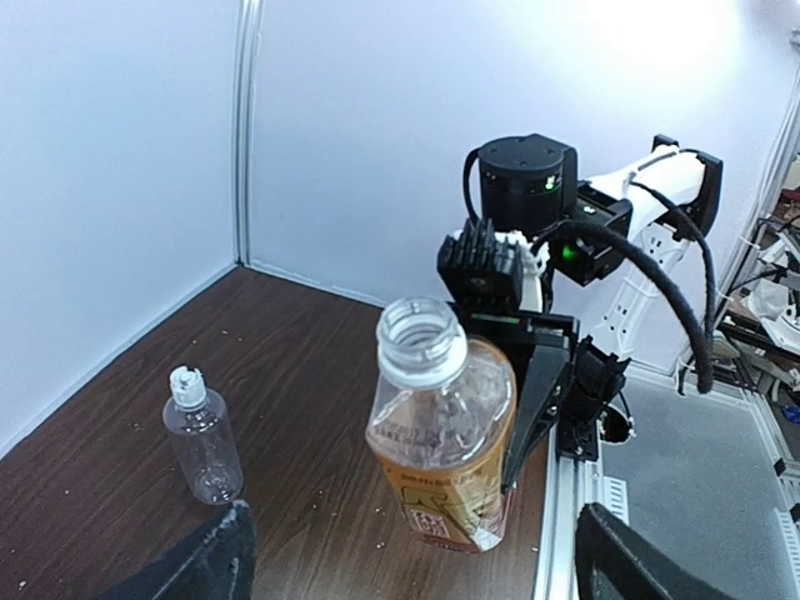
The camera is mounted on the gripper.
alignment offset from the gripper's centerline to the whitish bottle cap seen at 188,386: Left by 0.209 meters and down by 0.118 meters.
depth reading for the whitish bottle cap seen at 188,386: 0.347 meters.
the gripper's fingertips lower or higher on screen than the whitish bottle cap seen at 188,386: Lower.
